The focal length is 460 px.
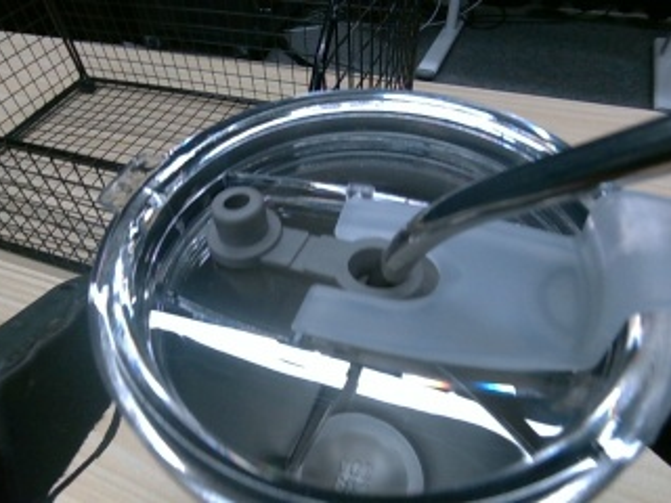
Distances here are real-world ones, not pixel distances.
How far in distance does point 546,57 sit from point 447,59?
0.35 meters

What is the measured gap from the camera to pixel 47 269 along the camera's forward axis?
279 mm

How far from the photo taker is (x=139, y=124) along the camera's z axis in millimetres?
384

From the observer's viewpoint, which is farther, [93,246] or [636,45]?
[636,45]

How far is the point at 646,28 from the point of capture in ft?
5.93

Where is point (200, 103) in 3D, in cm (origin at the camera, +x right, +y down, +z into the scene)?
(-12.1, -13.3, 40.2)

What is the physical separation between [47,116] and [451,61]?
157.4 cm

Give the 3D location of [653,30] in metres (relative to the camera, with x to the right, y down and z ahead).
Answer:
(1.211, -0.846, 1.796)

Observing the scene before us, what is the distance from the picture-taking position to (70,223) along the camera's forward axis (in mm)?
303

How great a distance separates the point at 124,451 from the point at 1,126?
0.34 m

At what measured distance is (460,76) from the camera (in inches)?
63.84

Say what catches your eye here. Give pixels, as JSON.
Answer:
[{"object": "tumbler", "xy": [380, 304]}]

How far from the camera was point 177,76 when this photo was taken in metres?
0.43

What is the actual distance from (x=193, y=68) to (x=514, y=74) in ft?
4.84

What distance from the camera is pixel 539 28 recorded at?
184.1cm

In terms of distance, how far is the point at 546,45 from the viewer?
1.76m
